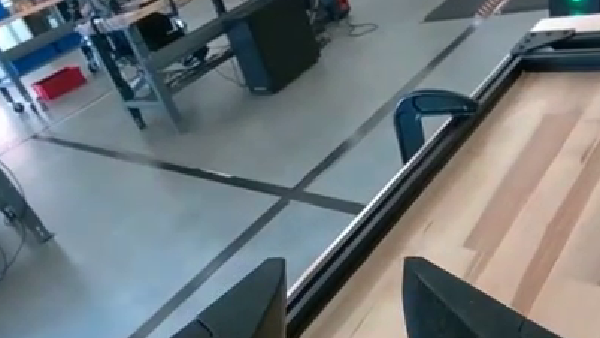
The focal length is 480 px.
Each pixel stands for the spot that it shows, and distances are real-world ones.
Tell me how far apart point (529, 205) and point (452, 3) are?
3.68 m

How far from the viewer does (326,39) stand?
4196 mm

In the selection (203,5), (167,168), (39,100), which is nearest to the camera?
(167,168)

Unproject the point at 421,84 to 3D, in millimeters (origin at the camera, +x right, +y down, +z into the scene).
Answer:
(704, -485, 2823)

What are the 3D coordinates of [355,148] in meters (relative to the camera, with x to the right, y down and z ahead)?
(0.282, -0.098, 2.453)

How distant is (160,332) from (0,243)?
169.5 centimetres

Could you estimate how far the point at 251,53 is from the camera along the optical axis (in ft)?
11.22

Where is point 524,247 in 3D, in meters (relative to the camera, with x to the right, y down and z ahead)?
(0.176, 0.061, 0.372)

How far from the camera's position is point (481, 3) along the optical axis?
3.50m

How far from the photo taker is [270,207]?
7.405 ft

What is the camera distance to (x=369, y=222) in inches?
17.39

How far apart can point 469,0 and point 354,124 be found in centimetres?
169.0

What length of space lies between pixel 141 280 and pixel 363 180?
107.9 centimetres

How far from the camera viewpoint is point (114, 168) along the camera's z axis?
3.34m

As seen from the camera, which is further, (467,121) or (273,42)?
(273,42)

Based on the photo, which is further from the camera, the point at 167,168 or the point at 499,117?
the point at 167,168

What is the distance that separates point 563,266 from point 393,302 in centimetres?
12.6

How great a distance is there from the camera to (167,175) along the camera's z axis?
2953 millimetres

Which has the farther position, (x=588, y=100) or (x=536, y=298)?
(x=588, y=100)

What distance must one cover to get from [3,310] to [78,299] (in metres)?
0.45

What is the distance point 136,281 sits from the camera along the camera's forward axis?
2112 mm

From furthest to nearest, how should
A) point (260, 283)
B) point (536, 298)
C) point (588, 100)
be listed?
1. point (588, 100)
2. point (536, 298)
3. point (260, 283)

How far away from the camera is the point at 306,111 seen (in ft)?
10.08
